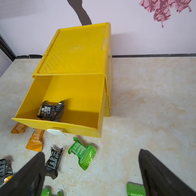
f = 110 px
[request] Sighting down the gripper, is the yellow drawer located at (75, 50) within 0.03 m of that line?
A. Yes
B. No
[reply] B
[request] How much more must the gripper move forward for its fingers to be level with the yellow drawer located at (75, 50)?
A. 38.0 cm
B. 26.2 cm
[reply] B
